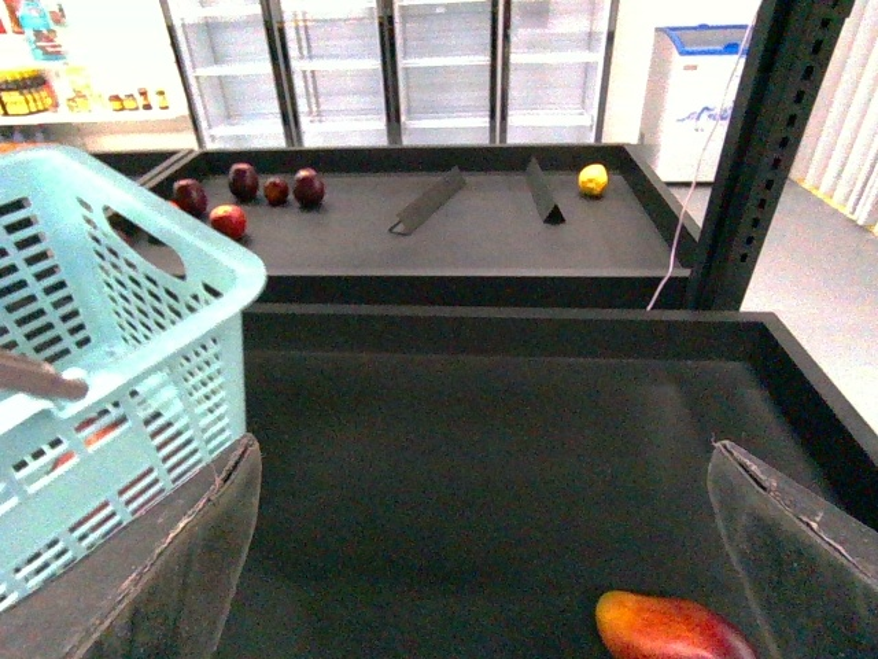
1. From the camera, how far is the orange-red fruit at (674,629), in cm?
~42.6 centimeters
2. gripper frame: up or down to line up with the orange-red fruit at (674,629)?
down
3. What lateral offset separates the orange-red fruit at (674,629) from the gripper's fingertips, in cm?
17.7 centimeters right
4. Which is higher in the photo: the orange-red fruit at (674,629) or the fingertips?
the fingertips
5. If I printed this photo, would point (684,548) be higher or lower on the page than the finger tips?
lower
